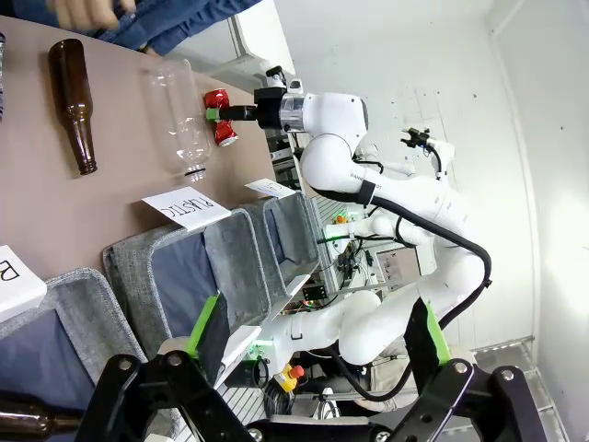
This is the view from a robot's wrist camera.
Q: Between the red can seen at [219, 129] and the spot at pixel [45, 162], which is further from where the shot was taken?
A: red can seen at [219, 129]
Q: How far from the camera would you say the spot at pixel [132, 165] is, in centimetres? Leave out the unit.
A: 48.1
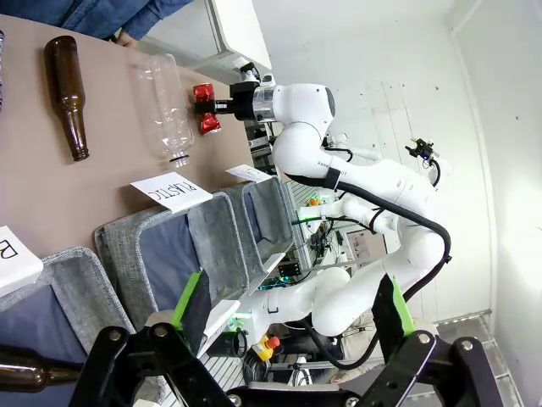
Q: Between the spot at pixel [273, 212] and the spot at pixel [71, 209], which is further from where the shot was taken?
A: spot at pixel [273, 212]
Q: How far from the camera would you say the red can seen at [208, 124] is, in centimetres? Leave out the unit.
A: 71.8
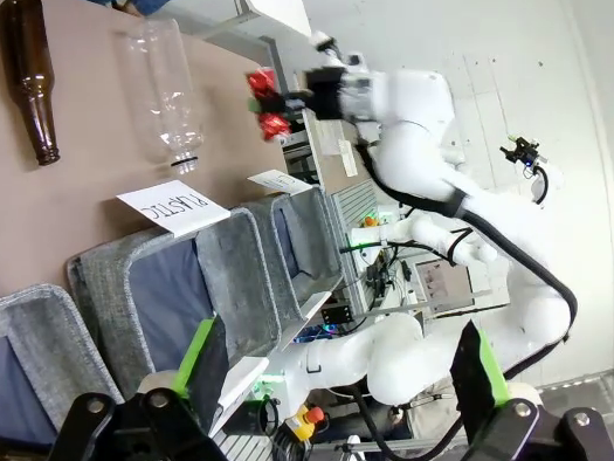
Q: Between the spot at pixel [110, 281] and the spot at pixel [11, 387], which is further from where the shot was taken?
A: spot at pixel [110, 281]
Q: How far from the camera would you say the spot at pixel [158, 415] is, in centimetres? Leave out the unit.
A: 9.5
